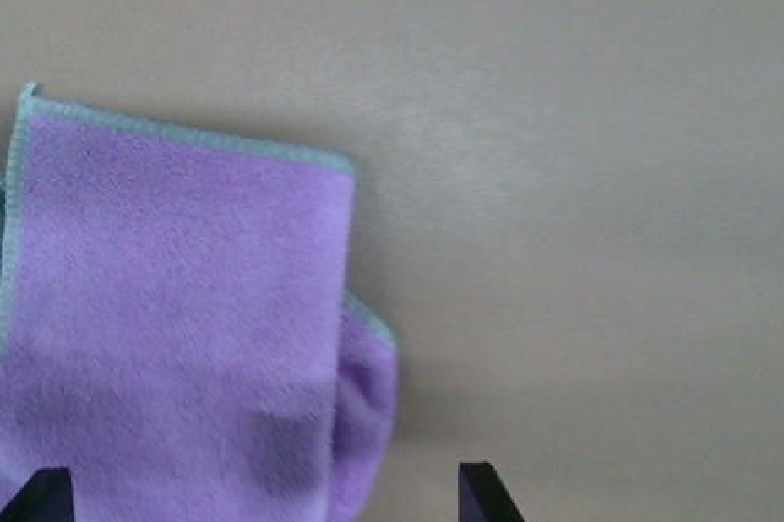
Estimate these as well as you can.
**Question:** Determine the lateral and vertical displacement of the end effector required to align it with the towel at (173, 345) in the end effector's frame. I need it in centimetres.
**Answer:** 3.1 centimetres to the left, then 2.2 centimetres up

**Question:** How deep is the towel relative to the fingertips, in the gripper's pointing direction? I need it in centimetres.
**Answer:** roughly 3.9 centimetres

